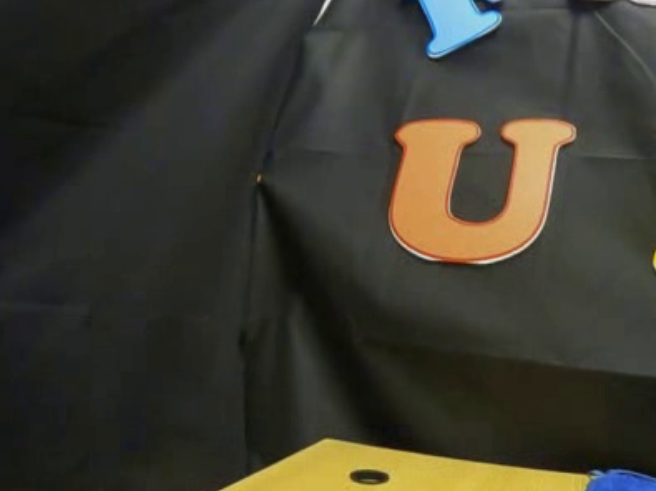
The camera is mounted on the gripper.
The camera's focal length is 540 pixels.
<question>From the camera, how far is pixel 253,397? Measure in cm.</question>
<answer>91.5 cm</answer>
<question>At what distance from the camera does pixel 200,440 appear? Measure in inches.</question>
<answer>33.7 in</answer>
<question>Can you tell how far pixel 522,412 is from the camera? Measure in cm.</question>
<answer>67.3 cm</answer>
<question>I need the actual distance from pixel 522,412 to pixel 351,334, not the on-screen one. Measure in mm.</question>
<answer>314 mm</answer>
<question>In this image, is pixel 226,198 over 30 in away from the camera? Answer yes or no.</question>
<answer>Yes</answer>
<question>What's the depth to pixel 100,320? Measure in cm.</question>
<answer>78.6 cm</answer>
